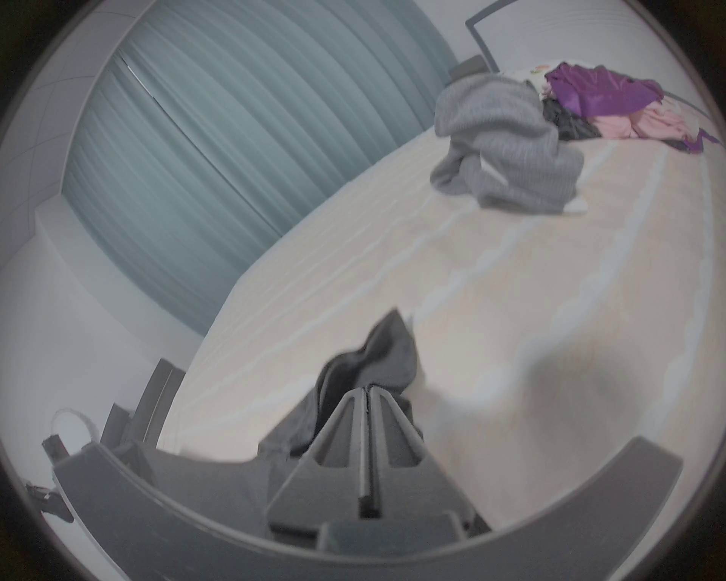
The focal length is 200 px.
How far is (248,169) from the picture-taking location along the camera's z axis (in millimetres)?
1013

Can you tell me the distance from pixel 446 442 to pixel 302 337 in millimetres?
188

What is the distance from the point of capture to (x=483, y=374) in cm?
9.3

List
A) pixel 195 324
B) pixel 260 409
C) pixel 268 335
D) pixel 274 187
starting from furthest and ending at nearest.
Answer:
pixel 195 324 → pixel 274 187 → pixel 268 335 → pixel 260 409

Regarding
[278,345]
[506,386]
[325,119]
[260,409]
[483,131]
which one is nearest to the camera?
[506,386]

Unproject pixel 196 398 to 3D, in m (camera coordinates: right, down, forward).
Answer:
(-0.395, 0.255, 0.339)

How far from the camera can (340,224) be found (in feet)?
1.438

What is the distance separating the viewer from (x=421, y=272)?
176mm

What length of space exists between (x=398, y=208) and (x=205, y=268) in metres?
1.759

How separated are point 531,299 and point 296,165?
52.70 inches

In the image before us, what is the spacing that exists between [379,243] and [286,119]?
1219 millimetres

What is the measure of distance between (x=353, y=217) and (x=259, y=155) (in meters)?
1.075

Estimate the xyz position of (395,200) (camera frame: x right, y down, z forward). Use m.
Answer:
(0.059, -0.163, 0.332)

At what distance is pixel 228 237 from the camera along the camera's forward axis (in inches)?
49.52

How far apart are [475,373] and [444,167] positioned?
0.270m

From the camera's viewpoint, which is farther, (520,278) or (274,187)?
(274,187)

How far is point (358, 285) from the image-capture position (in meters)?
0.225

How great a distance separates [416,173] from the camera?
0.370 metres

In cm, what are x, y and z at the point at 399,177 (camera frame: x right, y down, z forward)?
(8.8, -26.6, 41.8)

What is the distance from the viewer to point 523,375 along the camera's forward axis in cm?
7.9

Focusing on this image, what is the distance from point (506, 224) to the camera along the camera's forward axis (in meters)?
0.145

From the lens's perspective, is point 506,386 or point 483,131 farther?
point 483,131

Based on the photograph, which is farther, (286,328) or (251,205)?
(251,205)
